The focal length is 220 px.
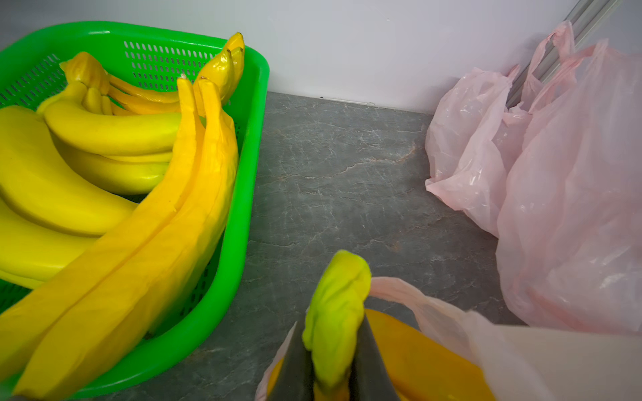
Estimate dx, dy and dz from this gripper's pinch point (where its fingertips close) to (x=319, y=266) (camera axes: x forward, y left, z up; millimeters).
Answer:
(172, 6, -26)

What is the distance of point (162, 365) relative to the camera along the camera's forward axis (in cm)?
12.2

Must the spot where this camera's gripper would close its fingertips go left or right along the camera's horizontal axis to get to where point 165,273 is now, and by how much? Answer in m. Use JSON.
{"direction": "left", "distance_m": 0.101}

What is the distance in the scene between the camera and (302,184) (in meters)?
0.33

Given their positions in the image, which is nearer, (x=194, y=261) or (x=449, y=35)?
(x=194, y=261)

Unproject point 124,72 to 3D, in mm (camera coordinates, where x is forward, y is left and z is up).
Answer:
(335, 297, 175)

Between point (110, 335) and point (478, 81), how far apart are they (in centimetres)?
50.2

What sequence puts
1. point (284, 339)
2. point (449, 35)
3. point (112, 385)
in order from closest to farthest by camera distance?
point (112, 385) < point (284, 339) < point (449, 35)

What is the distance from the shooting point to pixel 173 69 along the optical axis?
339mm

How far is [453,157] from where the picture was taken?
31.9cm

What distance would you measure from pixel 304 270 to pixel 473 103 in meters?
0.33

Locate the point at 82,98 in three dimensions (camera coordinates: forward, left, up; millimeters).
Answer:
(250, 268, 103)

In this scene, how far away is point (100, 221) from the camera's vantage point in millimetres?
180

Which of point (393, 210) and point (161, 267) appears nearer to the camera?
point (161, 267)

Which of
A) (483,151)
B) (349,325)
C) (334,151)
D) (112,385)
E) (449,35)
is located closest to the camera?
(349,325)

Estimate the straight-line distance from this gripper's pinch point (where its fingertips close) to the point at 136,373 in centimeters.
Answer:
10.7

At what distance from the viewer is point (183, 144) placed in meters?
0.19

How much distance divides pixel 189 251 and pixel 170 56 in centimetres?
31.3

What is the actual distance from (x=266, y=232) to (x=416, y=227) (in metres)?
0.21

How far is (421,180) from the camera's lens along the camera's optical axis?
0.38 meters

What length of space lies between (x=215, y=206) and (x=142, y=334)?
8.7cm

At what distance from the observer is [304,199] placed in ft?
1.03

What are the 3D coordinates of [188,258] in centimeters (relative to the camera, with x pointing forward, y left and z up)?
(15.7, 9.4, -4.0)

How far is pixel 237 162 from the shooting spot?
0.708 ft

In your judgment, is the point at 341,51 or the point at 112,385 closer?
the point at 112,385

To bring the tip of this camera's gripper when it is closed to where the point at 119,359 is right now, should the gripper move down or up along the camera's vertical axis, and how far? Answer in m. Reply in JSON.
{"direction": "down", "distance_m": 0.030}

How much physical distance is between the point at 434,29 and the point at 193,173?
1.544ft
